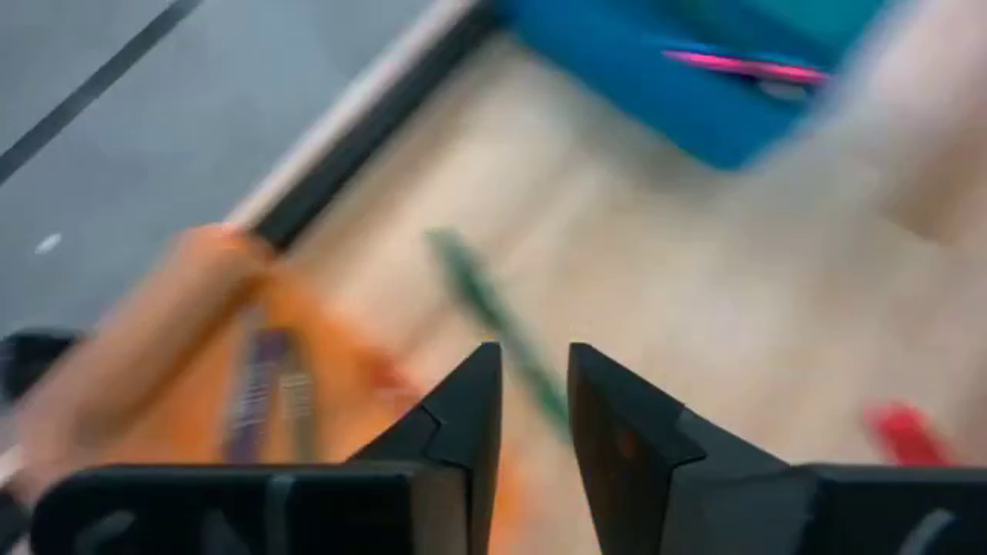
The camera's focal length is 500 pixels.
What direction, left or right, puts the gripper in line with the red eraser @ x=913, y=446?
Right.
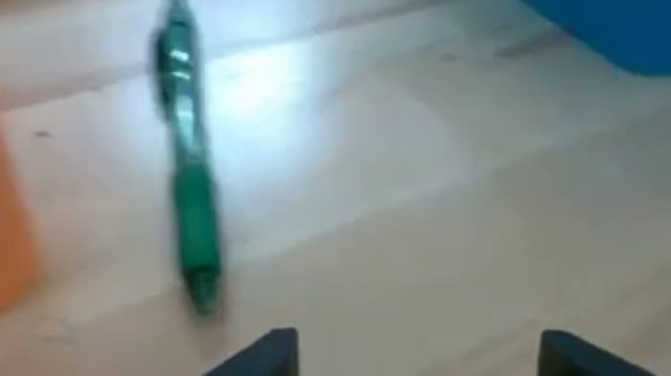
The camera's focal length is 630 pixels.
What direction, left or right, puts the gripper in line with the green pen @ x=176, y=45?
Left.
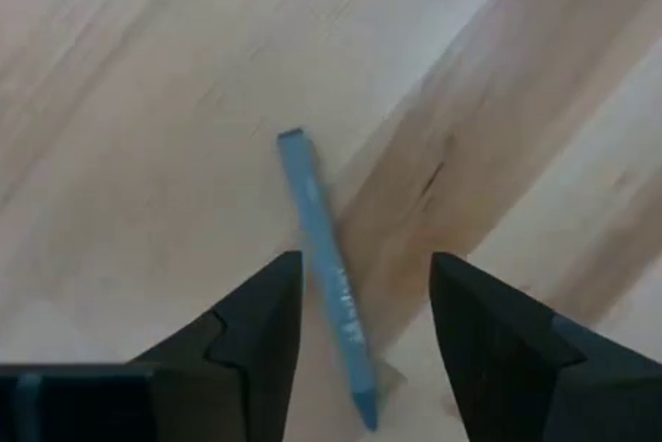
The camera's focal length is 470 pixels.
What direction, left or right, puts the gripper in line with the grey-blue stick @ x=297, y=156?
Left.
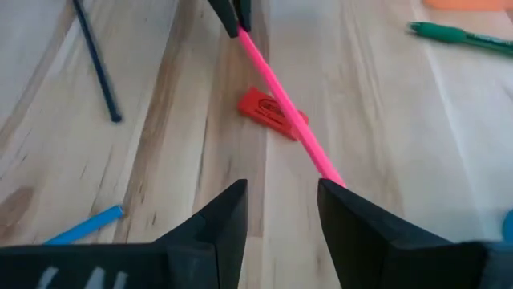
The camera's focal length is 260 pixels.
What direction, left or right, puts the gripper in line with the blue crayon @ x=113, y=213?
Left.
